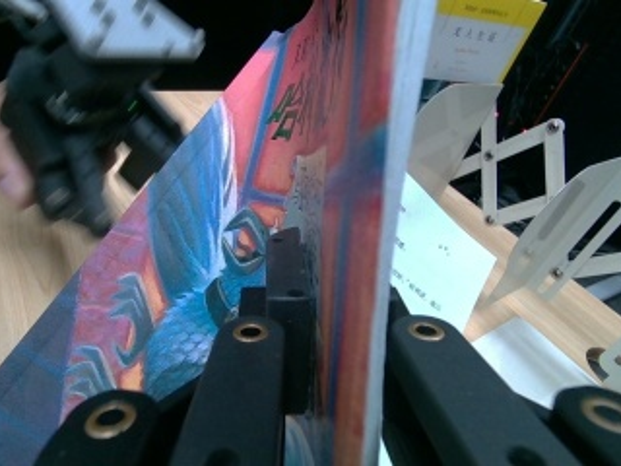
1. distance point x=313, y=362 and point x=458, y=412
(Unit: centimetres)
3 cm
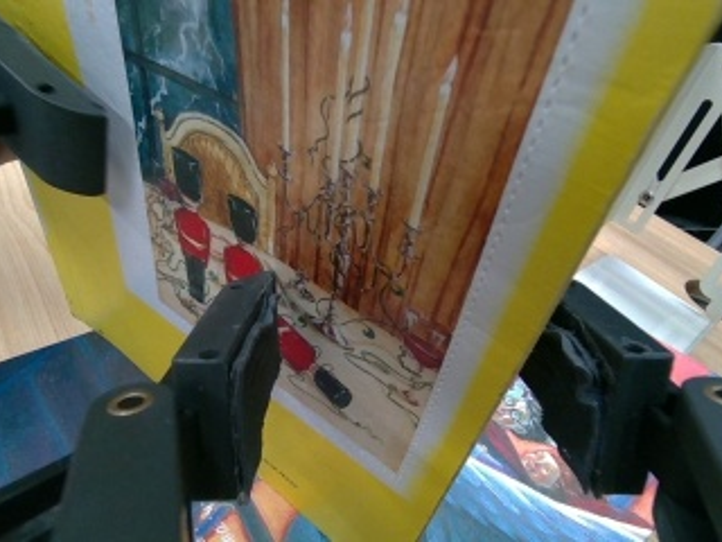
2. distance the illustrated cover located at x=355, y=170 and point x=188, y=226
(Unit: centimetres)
5 cm
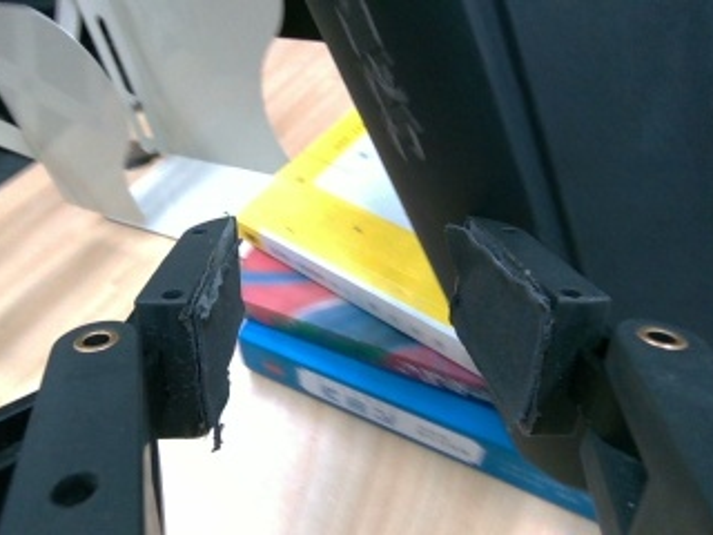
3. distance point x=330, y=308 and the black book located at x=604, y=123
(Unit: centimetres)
13 cm
